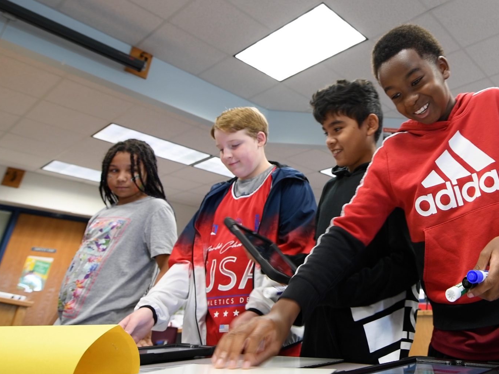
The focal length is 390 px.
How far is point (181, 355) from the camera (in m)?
0.680
